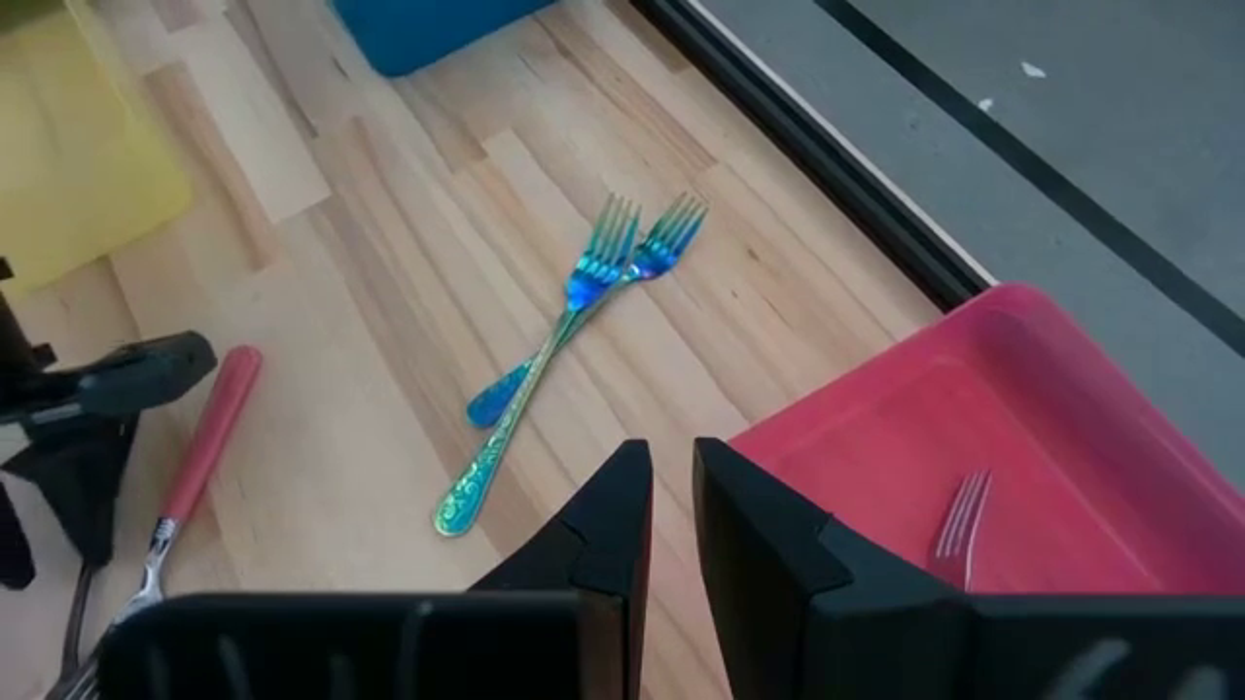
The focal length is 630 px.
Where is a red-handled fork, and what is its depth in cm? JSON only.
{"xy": [954, 551], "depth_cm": 30.1}
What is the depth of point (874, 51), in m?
1.587
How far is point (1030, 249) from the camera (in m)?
1.346
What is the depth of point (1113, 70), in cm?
154.2
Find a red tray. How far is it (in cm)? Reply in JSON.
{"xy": [996, 395], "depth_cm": 33.1}
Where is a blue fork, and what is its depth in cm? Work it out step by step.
Position in the image: (604, 263)
Endpoints: (450, 536), (633, 206)
Size in the image = √((633 - 450)² + (536 - 206)²) = 377 px
Real size ≈ 21.7 cm
Depth = focal length · real size / size in the image = 630 · 21.7 / 377 = 36.3 cm
